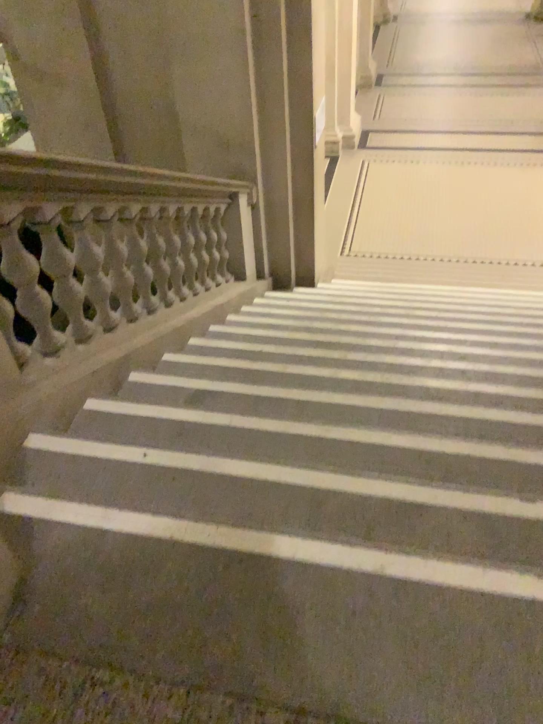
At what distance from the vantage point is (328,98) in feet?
15.6

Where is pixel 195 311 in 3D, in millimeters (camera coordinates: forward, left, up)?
(3326, 417, 240)

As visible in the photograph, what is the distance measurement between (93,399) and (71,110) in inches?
116

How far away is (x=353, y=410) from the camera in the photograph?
2.25 meters

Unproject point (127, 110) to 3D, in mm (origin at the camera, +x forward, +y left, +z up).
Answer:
(4297, 1025, 1748)

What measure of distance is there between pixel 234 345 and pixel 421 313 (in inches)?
60.6

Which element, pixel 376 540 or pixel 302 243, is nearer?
pixel 376 540

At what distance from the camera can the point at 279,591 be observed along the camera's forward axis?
4.07 feet

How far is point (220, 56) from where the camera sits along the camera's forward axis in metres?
3.86

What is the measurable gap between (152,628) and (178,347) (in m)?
1.86

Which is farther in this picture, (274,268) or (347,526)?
(274,268)

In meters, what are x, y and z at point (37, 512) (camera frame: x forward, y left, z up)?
(1.36, 0.53, -0.36)

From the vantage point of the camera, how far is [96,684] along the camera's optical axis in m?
1.13

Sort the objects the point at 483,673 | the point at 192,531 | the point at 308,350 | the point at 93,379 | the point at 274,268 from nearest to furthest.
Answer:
the point at 483,673
the point at 192,531
the point at 93,379
the point at 308,350
the point at 274,268

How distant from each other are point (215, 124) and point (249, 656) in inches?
145

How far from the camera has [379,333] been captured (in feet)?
11.3

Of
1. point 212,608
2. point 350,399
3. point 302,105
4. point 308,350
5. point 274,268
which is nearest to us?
point 212,608

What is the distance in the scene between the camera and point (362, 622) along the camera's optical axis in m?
1.18

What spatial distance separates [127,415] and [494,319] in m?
2.74

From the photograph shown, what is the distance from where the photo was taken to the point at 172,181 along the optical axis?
285 cm

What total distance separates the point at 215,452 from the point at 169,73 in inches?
121

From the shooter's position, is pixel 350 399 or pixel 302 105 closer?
pixel 350 399

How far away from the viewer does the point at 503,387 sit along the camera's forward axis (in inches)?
99.7
